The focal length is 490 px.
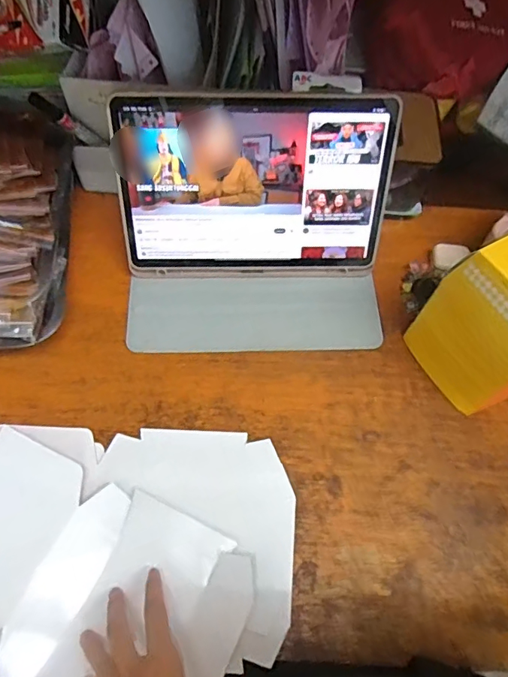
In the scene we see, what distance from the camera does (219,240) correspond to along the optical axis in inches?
21.94

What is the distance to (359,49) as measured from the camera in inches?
24.67

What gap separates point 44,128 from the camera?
54.6cm

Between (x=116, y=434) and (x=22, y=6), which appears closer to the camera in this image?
(x=116, y=434)

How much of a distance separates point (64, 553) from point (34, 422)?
134 mm

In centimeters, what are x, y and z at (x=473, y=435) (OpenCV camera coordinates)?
(22.6, 10.0, 51.2)

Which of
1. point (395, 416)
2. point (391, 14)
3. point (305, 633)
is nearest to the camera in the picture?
point (305, 633)

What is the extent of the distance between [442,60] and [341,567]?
57.8cm

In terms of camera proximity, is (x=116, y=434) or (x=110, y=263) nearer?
(x=116, y=434)

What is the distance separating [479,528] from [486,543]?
0.01 meters

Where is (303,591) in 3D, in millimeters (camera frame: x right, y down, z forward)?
(45, 226, 440)

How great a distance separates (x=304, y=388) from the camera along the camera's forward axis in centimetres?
52.9

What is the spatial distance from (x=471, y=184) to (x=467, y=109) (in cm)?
10.3

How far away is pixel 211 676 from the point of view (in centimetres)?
39.2

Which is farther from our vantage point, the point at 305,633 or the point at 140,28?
the point at 140,28

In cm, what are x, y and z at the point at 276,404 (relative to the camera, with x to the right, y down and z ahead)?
(2.4, 7.0, 51.9)

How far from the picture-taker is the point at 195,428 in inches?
19.76

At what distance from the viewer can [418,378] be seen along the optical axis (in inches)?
21.23

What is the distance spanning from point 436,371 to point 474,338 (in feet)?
0.25

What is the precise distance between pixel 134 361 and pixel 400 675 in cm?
36.9

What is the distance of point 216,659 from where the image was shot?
0.40 metres

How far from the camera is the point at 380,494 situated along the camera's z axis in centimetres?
48.1

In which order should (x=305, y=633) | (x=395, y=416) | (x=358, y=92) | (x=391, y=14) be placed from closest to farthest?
(x=305, y=633) < (x=358, y=92) < (x=395, y=416) < (x=391, y=14)
